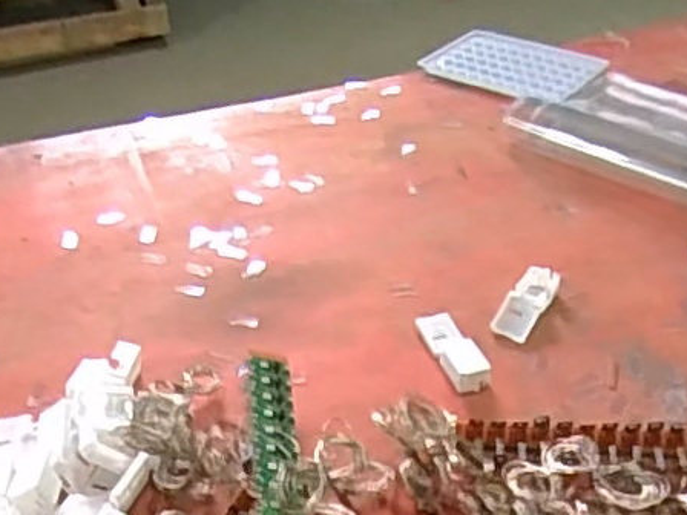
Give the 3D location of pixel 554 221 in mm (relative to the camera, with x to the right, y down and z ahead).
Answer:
(132, -23, 589)

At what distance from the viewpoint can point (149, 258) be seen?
0.559 metres

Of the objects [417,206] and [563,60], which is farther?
[563,60]

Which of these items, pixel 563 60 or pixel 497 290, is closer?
pixel 497 290

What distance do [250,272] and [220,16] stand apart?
5.626 feet

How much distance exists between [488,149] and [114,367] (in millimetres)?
318

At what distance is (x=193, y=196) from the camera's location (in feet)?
2.033

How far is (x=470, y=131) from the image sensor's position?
0.678 metres

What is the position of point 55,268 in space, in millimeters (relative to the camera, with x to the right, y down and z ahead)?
(-173, 7, 554)

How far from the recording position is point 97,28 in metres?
2.040

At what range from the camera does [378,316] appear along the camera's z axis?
0.511 m

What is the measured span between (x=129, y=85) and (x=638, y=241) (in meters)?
1.747

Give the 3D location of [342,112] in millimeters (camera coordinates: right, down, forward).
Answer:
(-1, -111, 711)

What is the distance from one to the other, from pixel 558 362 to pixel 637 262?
0.350 feet

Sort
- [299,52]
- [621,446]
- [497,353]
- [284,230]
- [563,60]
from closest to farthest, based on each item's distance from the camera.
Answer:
[621,446] < [497,353] < [284,230] < [563,60] < [299,52]

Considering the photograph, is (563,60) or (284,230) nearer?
(284,230)

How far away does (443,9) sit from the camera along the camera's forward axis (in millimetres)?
2412

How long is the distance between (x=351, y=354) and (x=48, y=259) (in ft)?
0.672

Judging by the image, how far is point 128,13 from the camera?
6.692 ft

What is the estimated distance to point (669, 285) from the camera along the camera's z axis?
53.5 cm

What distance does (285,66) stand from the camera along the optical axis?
2222mm

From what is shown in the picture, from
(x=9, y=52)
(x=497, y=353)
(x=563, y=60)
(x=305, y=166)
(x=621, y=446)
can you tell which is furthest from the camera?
(x=9, y=52)

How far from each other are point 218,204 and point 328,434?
9.94 inches
